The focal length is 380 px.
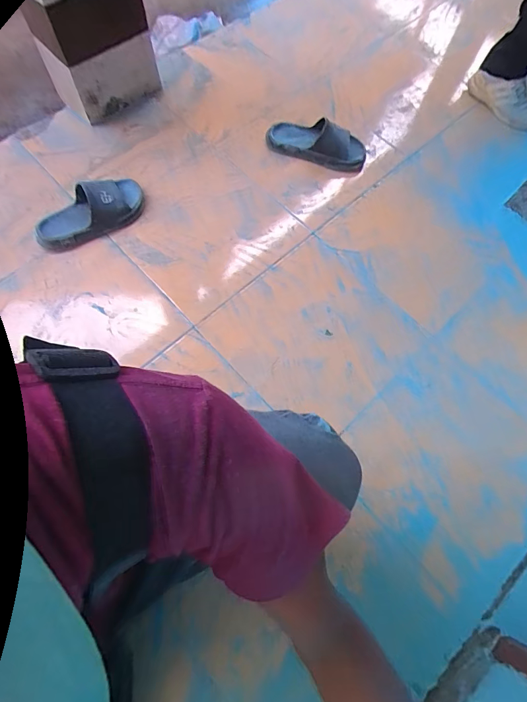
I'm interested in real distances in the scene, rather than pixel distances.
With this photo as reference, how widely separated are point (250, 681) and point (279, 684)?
0.163ft

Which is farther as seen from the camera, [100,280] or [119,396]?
[100,280]

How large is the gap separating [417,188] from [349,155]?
0.226 m

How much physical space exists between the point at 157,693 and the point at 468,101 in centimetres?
173.9

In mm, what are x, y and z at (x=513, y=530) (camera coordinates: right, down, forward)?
(498, 357, 753)

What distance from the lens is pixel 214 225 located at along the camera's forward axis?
1.013m

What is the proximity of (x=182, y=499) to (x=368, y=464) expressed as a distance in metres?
0.644

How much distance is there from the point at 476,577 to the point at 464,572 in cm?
2.2

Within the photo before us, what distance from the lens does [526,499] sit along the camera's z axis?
776 millimetres

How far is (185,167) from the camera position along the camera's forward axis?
1.108 m

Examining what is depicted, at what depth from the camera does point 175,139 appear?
1.152 meters

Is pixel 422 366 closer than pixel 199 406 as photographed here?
No

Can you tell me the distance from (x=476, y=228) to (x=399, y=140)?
383 mm

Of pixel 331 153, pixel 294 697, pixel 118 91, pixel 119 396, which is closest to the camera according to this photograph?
pixel 119 396

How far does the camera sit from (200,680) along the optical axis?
659 mm

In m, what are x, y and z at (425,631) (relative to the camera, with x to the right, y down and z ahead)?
(0.294, 0.510, 0.685)

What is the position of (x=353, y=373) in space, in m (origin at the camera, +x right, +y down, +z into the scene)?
(0.205, 0.050, 0.861)

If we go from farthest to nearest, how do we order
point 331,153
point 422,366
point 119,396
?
1. point 331,153
2. point 422,366
3. point 119,396

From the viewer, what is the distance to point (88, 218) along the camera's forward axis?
38.30 inches

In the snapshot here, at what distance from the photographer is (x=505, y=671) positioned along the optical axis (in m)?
0.580

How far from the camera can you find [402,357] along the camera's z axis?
896 mm

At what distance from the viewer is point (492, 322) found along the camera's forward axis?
0.950m

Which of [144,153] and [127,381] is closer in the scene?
[127,381]
